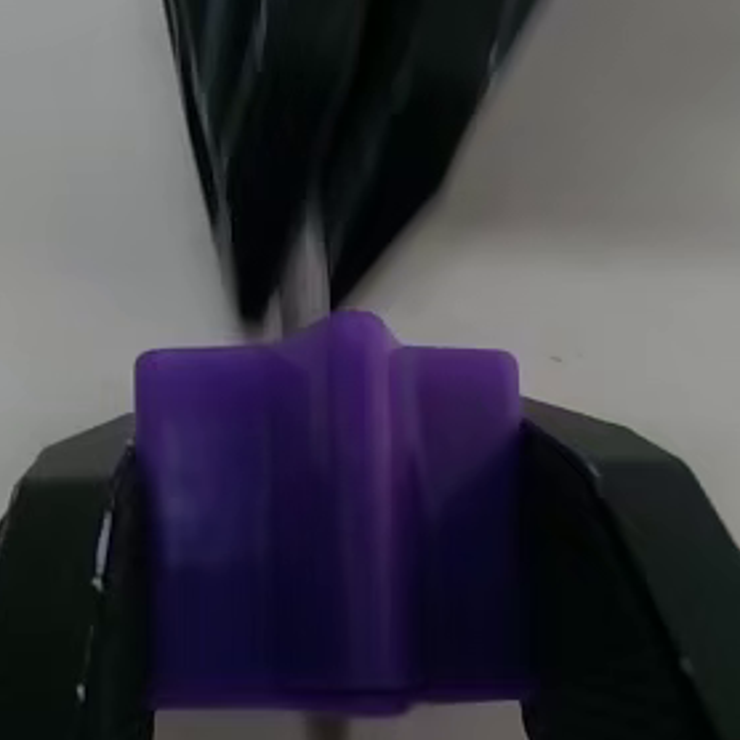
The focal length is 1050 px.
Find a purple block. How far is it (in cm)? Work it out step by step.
Location: (331, 469)
Opposite edges: (326, 321), (335, 712)
Apparent size = sqrt((335 - 326)**2 + (712 - 321)**2) = 391 px
Actual size ~ 2.9 cm
Depth = focal length * actual size / apparent size = 1050 * 2.9 / 391 = 7.8 cm
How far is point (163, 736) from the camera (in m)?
0.094
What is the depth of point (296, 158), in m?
0.084
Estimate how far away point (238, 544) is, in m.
0.082
